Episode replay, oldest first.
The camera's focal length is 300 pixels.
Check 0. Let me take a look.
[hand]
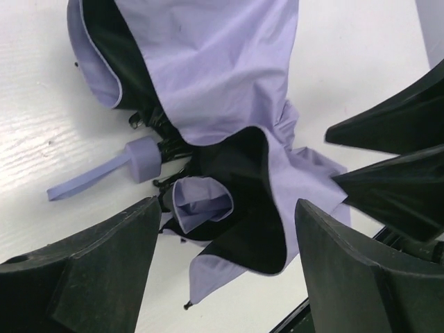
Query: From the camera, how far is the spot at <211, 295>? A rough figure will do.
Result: Close to 334 millimetres.
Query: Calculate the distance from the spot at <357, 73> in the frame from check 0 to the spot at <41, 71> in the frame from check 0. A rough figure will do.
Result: Around 434 millimetres, point to point.
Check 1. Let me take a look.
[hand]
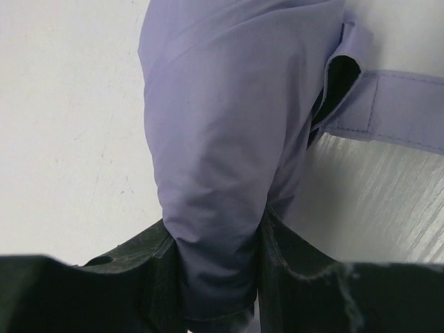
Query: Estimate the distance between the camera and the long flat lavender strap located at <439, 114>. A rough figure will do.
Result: 118 millimetres, roughly.
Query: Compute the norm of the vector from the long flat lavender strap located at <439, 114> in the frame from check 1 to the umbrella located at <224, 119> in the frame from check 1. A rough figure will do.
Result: I get 92 millimetres.
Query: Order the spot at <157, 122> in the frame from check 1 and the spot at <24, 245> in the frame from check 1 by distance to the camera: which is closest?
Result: the spot at <157, 122> in the frame from check 1
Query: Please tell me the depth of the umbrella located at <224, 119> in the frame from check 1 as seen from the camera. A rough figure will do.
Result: The umbrella located at <224, 119> in the frame from check 1 sits about 95 millimetres away.
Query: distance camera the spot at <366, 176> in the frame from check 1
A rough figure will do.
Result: Roughly 134 millimetres from the viewpoint.
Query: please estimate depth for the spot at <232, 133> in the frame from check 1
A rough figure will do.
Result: 97 millimetres.
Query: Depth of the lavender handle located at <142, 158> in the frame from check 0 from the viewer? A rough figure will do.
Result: Around 259 millimetres.
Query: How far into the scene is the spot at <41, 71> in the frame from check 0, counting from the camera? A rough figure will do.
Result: The depth is 261 millimetres.
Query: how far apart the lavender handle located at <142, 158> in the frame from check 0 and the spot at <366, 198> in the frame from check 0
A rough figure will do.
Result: Just about 178 millimetres.
